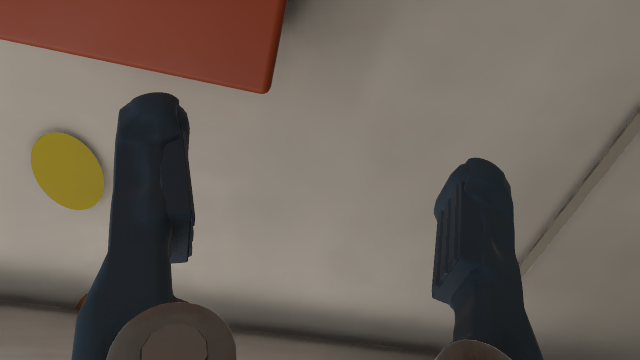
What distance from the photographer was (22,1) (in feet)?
0.45

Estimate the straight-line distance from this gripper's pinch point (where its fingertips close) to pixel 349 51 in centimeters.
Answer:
10.4

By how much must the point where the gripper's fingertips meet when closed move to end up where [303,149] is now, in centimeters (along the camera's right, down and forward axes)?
(-1.0, -1.1, 12.4)

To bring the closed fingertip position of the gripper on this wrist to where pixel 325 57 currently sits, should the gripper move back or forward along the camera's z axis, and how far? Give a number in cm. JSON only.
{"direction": "forward", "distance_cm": 8.8}

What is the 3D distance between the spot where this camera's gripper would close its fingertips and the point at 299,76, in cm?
10.5

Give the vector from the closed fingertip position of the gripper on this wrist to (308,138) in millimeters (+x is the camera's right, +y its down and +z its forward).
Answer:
(-7, -17, 119)

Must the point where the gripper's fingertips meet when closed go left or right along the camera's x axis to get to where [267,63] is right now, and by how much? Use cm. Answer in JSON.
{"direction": "left", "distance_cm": 1.9}

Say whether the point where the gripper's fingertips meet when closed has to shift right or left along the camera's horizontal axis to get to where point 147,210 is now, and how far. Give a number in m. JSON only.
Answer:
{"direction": "left", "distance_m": 0.033}

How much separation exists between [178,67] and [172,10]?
0.065 feet

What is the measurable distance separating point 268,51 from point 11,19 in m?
0.08

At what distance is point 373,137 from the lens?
24.2cm

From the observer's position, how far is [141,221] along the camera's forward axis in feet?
0.26

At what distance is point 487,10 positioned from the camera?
0.647ft

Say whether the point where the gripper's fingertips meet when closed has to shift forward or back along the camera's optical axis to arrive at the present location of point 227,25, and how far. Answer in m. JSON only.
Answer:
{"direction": "forward", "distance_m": 0.019}

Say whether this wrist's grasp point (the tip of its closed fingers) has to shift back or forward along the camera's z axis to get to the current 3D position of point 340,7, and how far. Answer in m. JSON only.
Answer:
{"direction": "forward", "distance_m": 0.073}

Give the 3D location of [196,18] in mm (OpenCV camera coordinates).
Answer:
(-40, -53, 141)

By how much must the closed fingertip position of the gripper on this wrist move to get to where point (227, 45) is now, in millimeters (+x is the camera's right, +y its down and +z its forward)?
(-32, -39, 24)

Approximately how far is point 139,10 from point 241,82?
3.9 centimetres

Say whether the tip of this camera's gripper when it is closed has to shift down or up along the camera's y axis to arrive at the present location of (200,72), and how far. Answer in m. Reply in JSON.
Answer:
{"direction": "up", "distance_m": 0.032}

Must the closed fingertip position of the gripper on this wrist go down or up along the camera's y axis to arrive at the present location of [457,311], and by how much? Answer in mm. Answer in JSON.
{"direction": "down", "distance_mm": 36}
